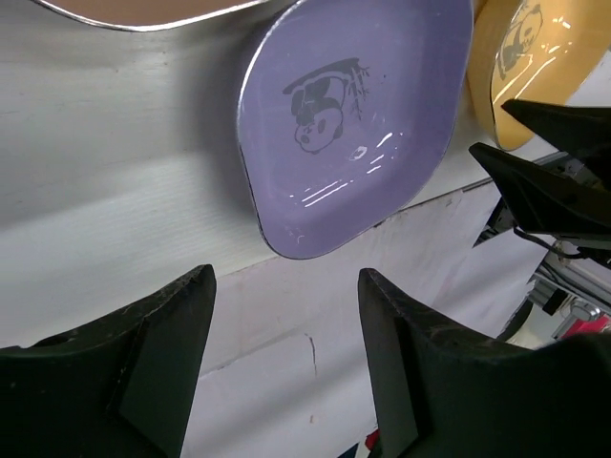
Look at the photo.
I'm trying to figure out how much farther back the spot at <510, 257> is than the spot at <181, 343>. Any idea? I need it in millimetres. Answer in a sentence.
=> My estimate is 512 mm.
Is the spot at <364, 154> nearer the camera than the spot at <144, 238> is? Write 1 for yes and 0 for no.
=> 0
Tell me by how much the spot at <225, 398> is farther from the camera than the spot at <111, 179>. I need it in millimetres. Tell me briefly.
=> 175 mm more distance.
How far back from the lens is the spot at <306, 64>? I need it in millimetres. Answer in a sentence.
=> I'd estimate 192 mm.
